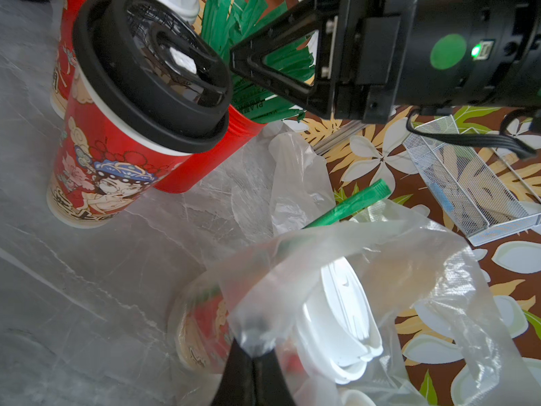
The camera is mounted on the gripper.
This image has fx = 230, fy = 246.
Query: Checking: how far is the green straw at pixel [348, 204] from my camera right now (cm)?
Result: 17.7 centimetres
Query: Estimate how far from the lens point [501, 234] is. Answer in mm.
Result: 538 millimetres
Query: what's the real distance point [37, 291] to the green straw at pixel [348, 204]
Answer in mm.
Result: 250 millimetres
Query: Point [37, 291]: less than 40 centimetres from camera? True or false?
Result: True
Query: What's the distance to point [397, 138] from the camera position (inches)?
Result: 30.2 inches
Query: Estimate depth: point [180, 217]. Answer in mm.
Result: 295 millimetres
